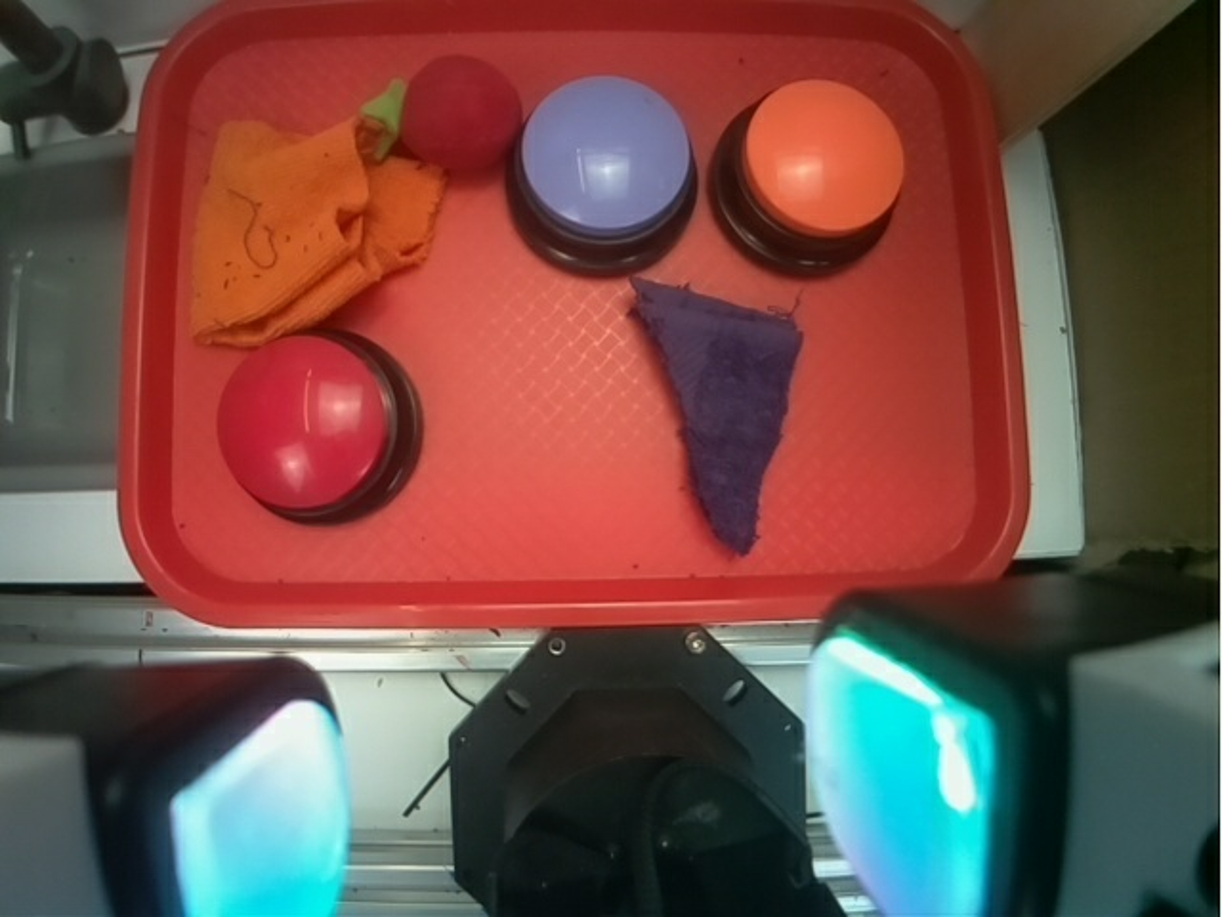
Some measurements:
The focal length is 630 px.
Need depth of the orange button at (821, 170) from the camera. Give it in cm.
It's roughly 27.9 cm from the lens.

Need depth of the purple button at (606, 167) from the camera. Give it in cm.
It's roughly 28.3 cm from the lens.

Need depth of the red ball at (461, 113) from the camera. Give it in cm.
It's roughly 28.7 cm from the lens.

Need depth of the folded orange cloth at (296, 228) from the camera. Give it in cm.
It's roughly 28.9 cm from the lens.

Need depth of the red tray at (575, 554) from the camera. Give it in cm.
It's roughly 30.5 cm from the lens.

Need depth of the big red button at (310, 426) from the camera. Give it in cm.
It's roughly 27.1 cm from the lens.

